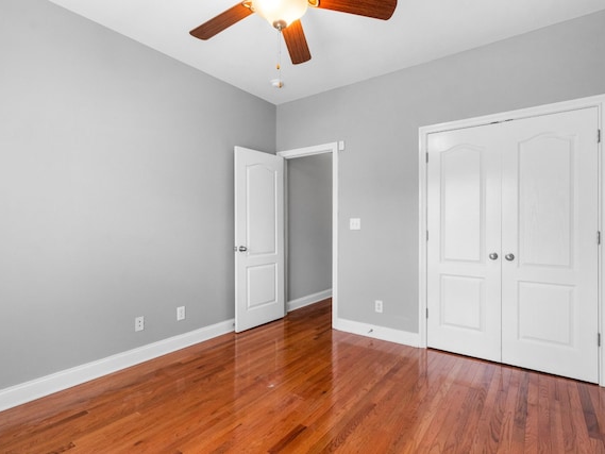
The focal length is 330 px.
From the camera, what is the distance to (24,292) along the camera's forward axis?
2.24 meters

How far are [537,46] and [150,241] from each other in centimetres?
370

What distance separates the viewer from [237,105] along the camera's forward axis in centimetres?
383

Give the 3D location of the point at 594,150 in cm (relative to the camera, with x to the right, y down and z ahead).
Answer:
(220, -58, 247)

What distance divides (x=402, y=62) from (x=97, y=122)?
2.82 meters

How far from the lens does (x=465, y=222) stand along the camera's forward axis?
118 inches

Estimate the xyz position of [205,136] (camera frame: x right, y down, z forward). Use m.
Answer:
(-1.03, -0.96, 3.48)

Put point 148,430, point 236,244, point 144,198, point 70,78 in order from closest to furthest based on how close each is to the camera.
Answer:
1. point 148,430
2. point 70,78
3. point 144,198
4. point 236,244

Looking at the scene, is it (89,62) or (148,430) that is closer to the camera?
(148,430)

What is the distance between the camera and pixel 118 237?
275 centimetres

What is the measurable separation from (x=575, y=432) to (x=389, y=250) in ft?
6.30

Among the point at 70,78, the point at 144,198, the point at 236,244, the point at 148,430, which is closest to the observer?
the point at 148,430

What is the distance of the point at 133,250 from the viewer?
112 inches

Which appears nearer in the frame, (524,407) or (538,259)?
(524,407)

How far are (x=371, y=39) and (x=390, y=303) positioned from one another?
8.27ft

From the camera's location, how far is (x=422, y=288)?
127 inches

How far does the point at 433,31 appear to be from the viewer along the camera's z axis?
2718 mm

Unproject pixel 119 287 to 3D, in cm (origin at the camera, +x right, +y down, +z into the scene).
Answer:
(-155, 51, 276)

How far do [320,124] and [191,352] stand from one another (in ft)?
9.42

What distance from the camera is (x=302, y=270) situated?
15.7ft

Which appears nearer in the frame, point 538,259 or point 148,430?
point 148,430

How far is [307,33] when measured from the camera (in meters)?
2.74

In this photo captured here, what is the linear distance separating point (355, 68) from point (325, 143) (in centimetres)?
87
